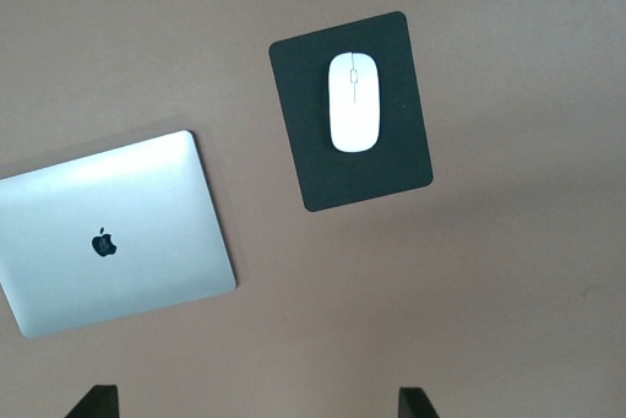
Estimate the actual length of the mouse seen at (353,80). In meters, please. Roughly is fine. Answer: Probably 0.11 meters.
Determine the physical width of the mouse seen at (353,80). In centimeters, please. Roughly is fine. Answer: About 6 centimeters.
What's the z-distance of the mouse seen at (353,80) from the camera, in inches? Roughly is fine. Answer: About 21 inches.
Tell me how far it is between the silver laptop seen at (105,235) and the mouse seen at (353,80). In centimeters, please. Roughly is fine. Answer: Best guess: 36 centimeters.
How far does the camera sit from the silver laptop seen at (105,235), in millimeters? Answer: 607 millimeters from the camera.
